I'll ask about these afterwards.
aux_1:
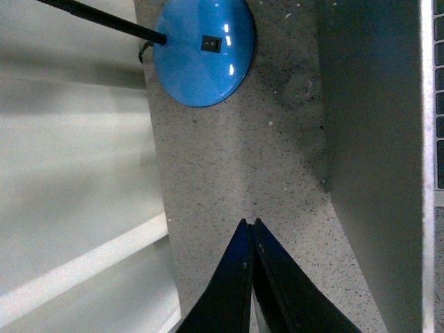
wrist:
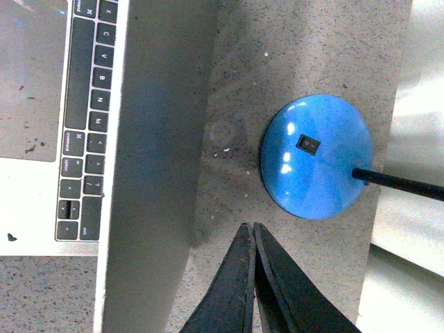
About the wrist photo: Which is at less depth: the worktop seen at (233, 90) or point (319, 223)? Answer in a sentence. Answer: Looking at the worktop seen at (233, 90) and point (319, 223), what sits nearer the lens is the worktop seen at (233, 90).
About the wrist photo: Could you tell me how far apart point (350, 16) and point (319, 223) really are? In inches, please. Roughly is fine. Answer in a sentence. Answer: The real-world distance between point (350, 16) and point (319, 223) is approximately 10in.
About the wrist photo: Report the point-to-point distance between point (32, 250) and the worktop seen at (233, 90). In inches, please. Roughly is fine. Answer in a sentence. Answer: Point (32, 250) and the worktop seen at (233, 90) sit about 9in from each other.
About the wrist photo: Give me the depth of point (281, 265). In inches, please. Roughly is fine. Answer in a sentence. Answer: Point (281, 265) sits 3in from the camera.
